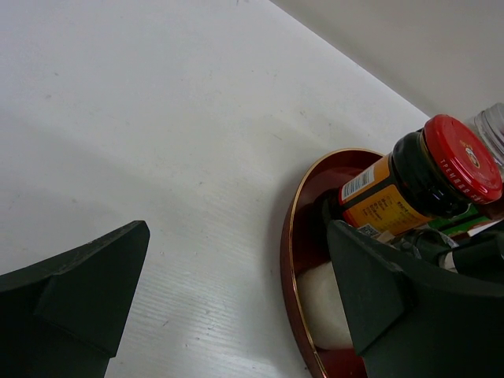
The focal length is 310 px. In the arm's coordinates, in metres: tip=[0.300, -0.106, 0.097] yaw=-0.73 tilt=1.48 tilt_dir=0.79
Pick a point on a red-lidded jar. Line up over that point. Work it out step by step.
Red-lidded jar: pixel (439, 169)
Going straight down, the gripper lands at: (177, 276)
Gap right in the picture ≈ 0.113 m
Gap up in the picture ≈ 0.046 m
Picture right, in the arm's axes = (cos(yaw), sin(yaw)) = (cos(-0.73), sin(-0.73)) = (0.745, -0.667)
Picture up, in the arm's axes = (-sin(yaw), cos(yaw)) = (0.667, 0.745)
Move = gap right · picture right + gap up · picture up = 0.113 · (0.745, -0.667) + 0.046 · (0.667, 0.745) = (0.115, -0.041) m
Target = tip + move = (0.300, -0.106) + (0.115, -0.041) = (0.415, -0.147) m
Length of the move = √(0.115² + (-0.041)²) = 0.122 m
Already lined up (within 0.02 m)? 0.122 ≥ 0.02, so no
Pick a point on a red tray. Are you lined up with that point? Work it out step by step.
Red tray: pixel (340, 165)
Going straight down, the gripper lands at: (177, 276)
Gap right in the picture ≈ 0.165 m
Gap up in the picture ≈ 0.148 m
Picture right, in the arm's axes = (cos(yaw), sin(yaw)) = (cos(-0.73), sin(-0.73)) = (0.745, -0.667)
Picture up, in the arm's axes = (-sin(yaw), cos(yaw)) = (0.667, 0.745)
Move = gap right · picture right + gap up · picture up = 0.165 · (0.745, -0.667) + 0.148 · (0.667, 0.745) = (0.222, 0.000) m
Target = tip + move = (0.300, -0.106) + (0.222, 0.000) = (0.522, -0.106) m
Length of the move = √(0.222² + 0.000²) = 0.222 m
Lined up (within 0.02 m)? 0.222 ≥ 0.02, so no
